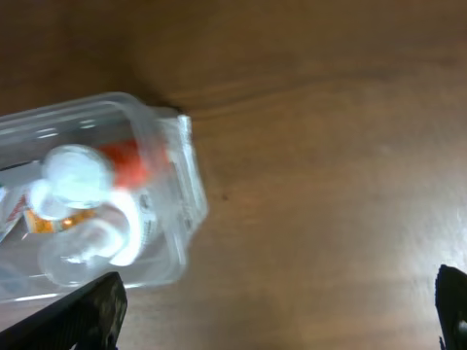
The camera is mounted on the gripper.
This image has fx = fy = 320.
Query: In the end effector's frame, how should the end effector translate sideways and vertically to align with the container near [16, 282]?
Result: You'd move 0.291 metres to the left and 0.192 metres down.
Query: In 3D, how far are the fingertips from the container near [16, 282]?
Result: The container near [16, 282] is 0.403 metres away.
